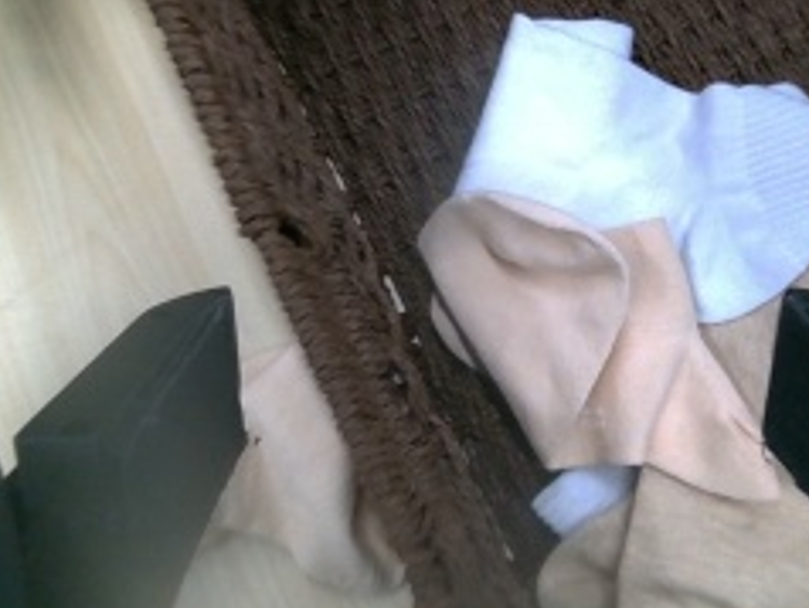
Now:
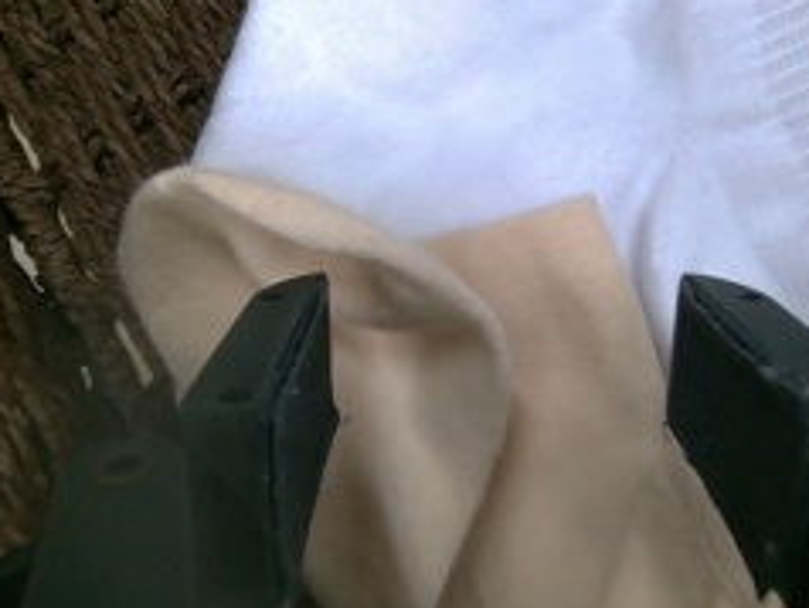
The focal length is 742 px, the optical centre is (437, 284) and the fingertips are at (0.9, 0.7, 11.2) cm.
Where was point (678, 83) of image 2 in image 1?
[704, 169]
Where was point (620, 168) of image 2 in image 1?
[675, 208]
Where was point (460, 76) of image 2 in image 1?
[593, 158]
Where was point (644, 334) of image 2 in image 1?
[685, 284]
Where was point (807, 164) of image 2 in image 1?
[766, 212]
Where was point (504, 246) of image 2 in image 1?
[622, 238]
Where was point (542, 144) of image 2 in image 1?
[636, 194]
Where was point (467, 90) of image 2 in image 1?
[597, 165]
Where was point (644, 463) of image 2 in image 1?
[683, 346]
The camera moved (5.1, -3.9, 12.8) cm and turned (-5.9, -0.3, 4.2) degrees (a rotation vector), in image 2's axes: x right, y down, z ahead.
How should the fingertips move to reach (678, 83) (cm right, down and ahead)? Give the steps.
In image 1: (704, 169)
Lens distortion: small, but the parallax is too slight for a reliable depth
Estimated depth ≈ 13.3 cm
Right of the camera = (x − centre x) × depth / focal length = (678 − 437) × 13.3 / 742 = 4.3 cm
Down from the camera = (y − centre y) × depth / focal length = (83 − 284) × 13.3 / 742 = -3.6 cm
From the fingertips = (right, down, depth) − fingertips = (4.3, -3.6, 13.3) − (0.9, 0.7, 11.2) = (3.4, -4.3, 2.1) cm
Is that point where the fingertips would close? no
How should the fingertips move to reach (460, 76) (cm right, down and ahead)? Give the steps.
In image 1: (593, 158)
Lens distortion: small
Corrected for the turn = (593, 158) rotated by (5.9, 0.3, -4.2) degrees = (588, 66)
Parallax in x = 588 − 460 = 128 px
Pixels from centre = 588 − 437 = 151 px
Depth = (focal length × move right − pixels from centre × move ahead) / parallax = (742 × 5.1 − 151 × 12.8) / 128 = (3784.2 − 1932.8) / 128 = 1851.4 / 128 = 14.5 cm
Right of the camera = (x − centre x) × depth / focal length = (460 − 437) × 14.5 / 742 = 0.4 cm
Down from the camera = (y − centre y) × depth / focal length = (76 − 284) × 14.5 / 742 = -4.1 cm
From the fingertips = (right, down, depth) − fingertips = (0.4, -4.1, 14.5) − (0.9, 0.7, 11.2) = (-0.5, -4.8, 3.3) cm
Is that point where the fingertips would close? no
